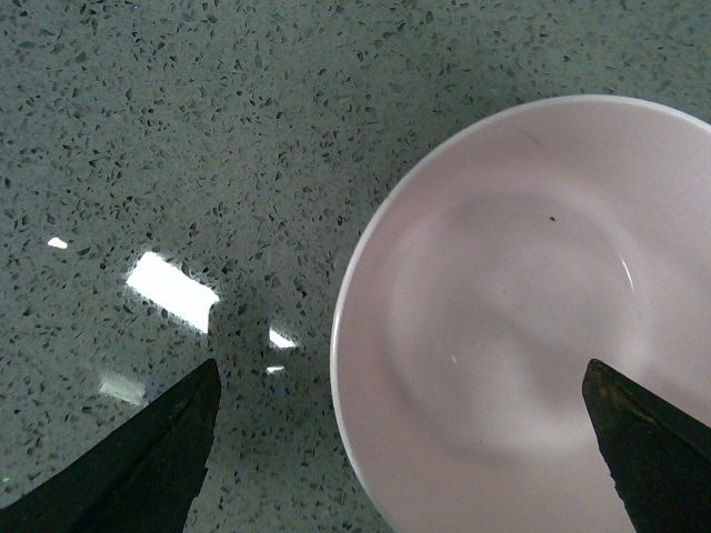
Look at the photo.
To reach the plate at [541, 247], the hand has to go right.
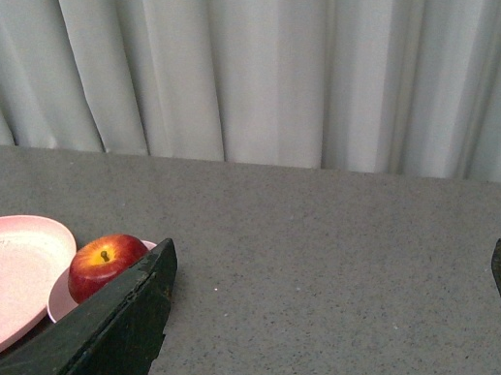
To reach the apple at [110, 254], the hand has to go left.
